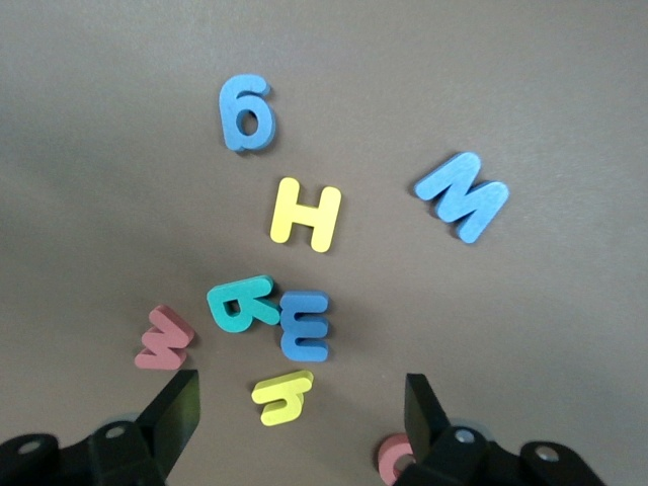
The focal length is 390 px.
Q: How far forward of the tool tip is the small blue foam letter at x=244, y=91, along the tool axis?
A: approx. 26 mm
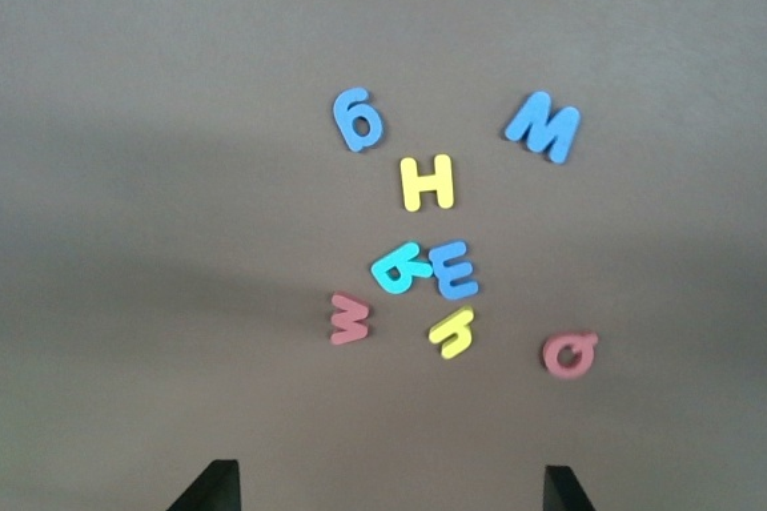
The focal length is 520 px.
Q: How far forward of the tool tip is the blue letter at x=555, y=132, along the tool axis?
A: approx. 148 mm
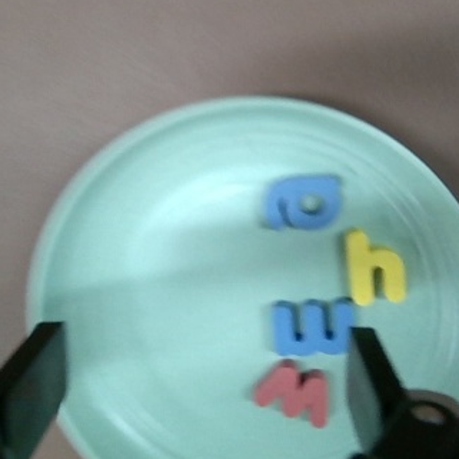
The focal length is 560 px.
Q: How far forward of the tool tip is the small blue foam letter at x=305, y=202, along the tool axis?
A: approx. 92 mm
